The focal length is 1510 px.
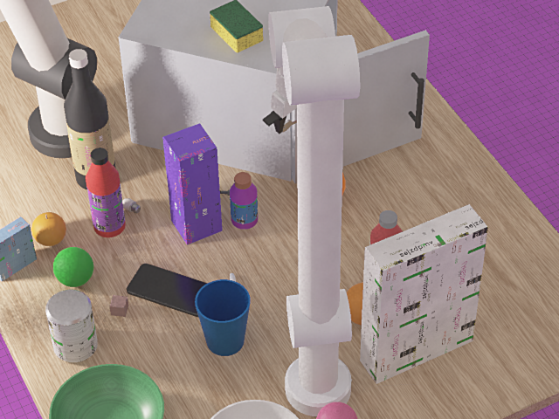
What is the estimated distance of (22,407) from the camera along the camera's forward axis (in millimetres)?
3463

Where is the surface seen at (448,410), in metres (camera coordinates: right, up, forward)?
(0.273, -0.325, 2.443)

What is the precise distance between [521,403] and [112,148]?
866 mm

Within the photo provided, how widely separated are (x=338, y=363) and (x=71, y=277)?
485mm

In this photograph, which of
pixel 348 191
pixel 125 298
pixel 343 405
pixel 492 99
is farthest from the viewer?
pixel 492 99

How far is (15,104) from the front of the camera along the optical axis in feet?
9.630

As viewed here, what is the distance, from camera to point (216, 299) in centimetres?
251.6

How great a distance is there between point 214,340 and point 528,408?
524mm

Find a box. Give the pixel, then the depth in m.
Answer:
[421,292], 2.356 m

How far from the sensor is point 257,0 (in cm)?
273.0

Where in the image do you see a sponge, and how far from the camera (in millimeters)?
[236, 25], 2628 millimeters

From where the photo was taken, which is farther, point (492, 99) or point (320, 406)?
point (492, 99)

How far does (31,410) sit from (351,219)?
1103 millimetres

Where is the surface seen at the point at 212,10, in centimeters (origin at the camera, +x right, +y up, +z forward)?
(-11.7, 34.9, 265.5)

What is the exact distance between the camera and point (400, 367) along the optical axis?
2479 millimetres

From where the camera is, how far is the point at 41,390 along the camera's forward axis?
8.137ft

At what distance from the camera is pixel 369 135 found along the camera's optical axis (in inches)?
109.43

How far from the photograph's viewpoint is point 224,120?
2.729m

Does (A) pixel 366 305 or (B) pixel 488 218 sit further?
(B) pixel 488 218
